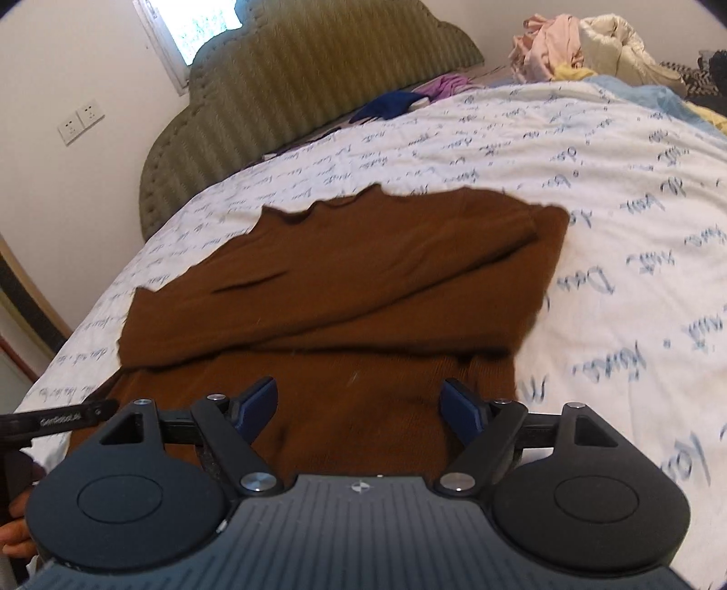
Check whether the distance from the camera to the sweater @ x=364, y=282 is below 4 inches.
=> no
The bedspread @ x=636, y=227 closer than 14 inches to the lens?
=> yes
I want to know how far the surface at x=610, y=255 is from the camera. Report lengths in inches.
=> 7
Depth order question: does the surface at x=236, y=303 come after the surface at x=106, y=182 going away from the camera?
=> no
Would the surface at x=136, y=183 be farther from the viewpoint than the surface at x=577, y=223?
=> yes
Give me the depth of the surface at x=103, y=273. Report lengths in inches.
=> 38
what is distance of the surface at x=600, y=460 to the camera
Report lengths in inches.
=> 2
Estimate the distance that separates the sweater @ x=364, y=282 and the bedspread @ x=636, y=227. Report lengths in inches.
=> 9
